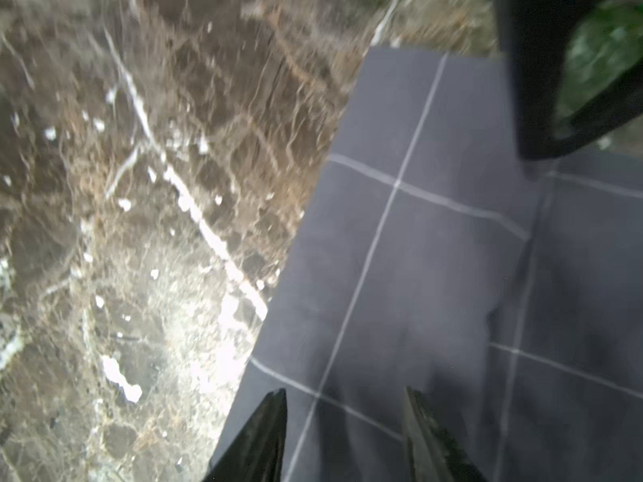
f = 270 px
Q: At what distance from the camera does the spot at 450,39 appear? Measure in centimetres. Leave out the unit.
A: 17
Q: checking depth order, the spot at 240,466 or the spot at 162,129 nearer the camera?
A: spot at 240,466
Q: I wonder if the spot at 208,428 is further away from the camera than the spot at 111,217.
A: No
Q: Check whether the distance from the camera to the spot at 641,346 exceeds 7 cm.
A: Yes
Q: Estimate how far from the lens the spot at 238,251 is. Measure in centimetres. Leave out the unit.
A: 16
Q: What distance is there between the spot at 240,466 and the spot at 162,129? Measure in centimetres. Leave out the unit.
A: 19
